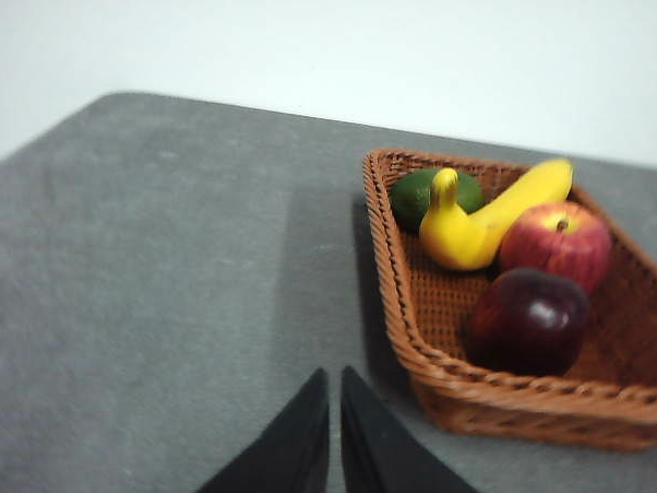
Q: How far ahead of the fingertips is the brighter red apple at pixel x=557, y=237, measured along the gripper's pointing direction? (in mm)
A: Measured along the approach axis, the fingertips are short of the brighter red apple at pixel x=557, y=237 by 206 mm.
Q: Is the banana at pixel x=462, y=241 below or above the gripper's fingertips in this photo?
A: In the photo, the banana at pixel x=462, y=241 is above the gripper's fingertips.
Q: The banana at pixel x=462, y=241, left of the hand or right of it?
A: In this image, the banana at pixel x=462, y=241 sits on the gripper's right.
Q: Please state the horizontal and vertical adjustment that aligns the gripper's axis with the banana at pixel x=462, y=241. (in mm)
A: Aligning the claw with the banana at pixel x=462, y=241 in the gripper frame takes 86 mm right and 34 mm down.
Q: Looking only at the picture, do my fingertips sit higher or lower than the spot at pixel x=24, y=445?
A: In the picture, the fingertips appear higher than the spot at pixel x=24, y=445.
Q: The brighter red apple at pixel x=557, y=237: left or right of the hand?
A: In the photo, the brighter red apple at pixel x=557, y=237 is found to the right of the gripper.
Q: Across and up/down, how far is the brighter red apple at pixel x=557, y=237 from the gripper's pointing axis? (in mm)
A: To line the gripper up with the brighter red apple at pixel x=557, y=237 in its own frame, it should move 144 mm right and 28 mm down.
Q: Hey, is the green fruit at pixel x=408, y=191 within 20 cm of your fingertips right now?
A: No.
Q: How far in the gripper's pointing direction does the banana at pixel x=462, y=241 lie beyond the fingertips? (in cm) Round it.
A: The axial distance from the jaws to the banana at pixel x=462, y=241 is 22 cm.
